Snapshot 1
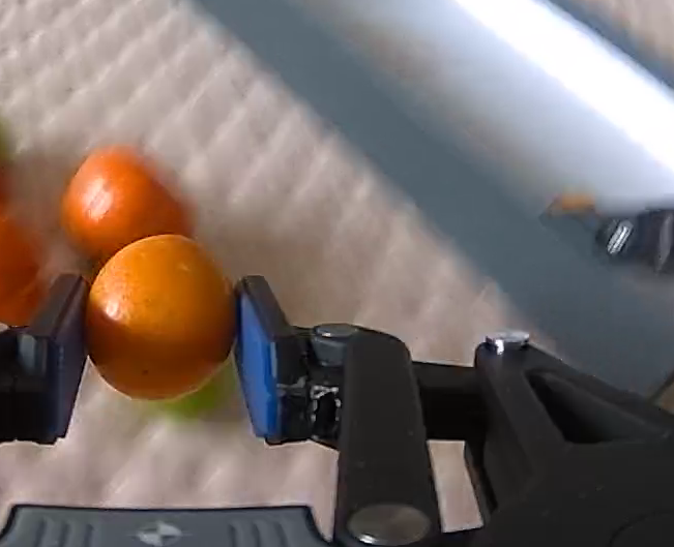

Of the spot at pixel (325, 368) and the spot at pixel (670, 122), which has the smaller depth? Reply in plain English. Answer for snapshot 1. The spot at pixel (325, 368) is in front.
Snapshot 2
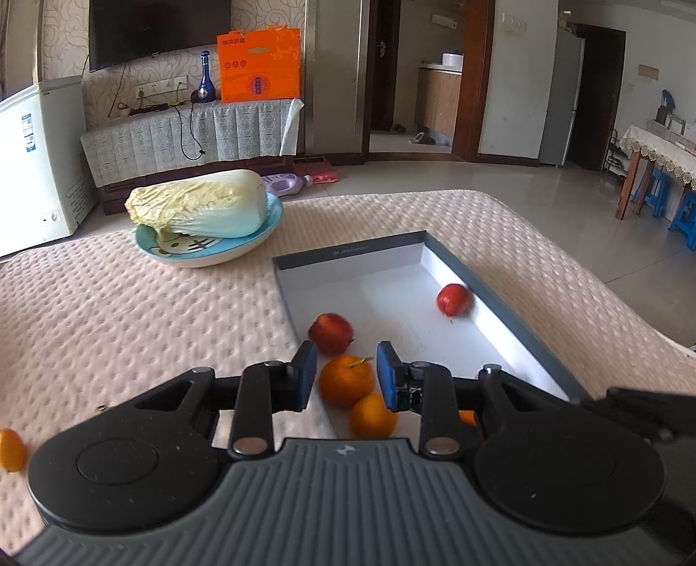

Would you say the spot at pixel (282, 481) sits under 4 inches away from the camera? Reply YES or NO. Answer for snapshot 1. NO
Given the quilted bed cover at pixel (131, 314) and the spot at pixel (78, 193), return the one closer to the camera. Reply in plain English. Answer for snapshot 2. The quilted bed cover at pixel (131, 314) is the nearer one.
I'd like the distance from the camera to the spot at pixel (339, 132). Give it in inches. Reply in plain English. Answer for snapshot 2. The camera is 79.0 inches from the spot at pixel (339, 132).
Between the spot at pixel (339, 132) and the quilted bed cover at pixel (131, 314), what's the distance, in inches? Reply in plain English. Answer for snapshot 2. Around 78.1 inches.
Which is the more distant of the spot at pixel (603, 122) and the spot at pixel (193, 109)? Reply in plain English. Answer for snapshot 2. It would be the spot at pixel (603, 122).
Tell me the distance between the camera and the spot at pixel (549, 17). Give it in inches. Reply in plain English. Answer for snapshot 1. It's roughly 16.1 inches from the lens.
